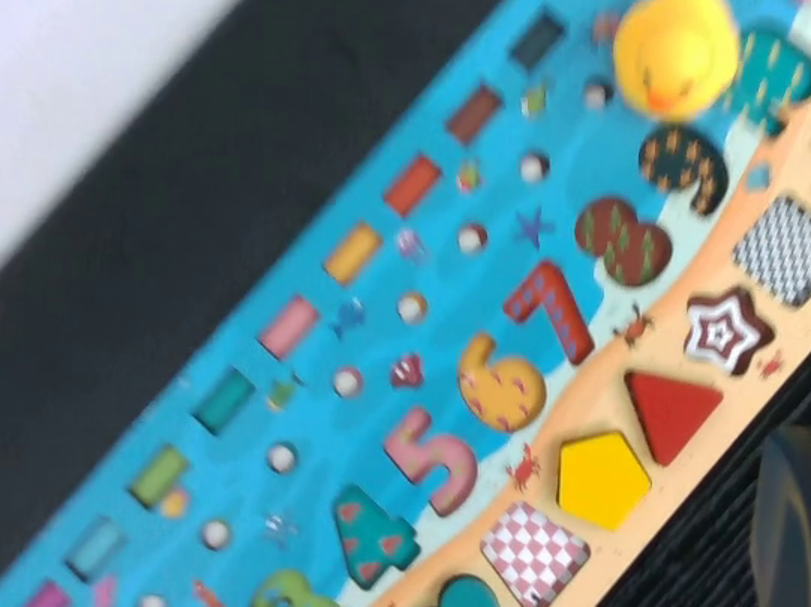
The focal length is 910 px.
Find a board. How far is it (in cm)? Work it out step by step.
Location: (450, 269)
Opposite edges: (351, 180), (698, 483)
Size in pixels = sqrt((698 - 351)**2 + (483 - 180)**2) = 461 px
Physical size ~ 17.2 cm
Distance from the camera = focal length * physical size / size in pixels = 910 * 17.2 / 461 = 34.0 cm
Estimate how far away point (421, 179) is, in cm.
35.4
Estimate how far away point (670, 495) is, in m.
0.329
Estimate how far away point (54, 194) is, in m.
0.362
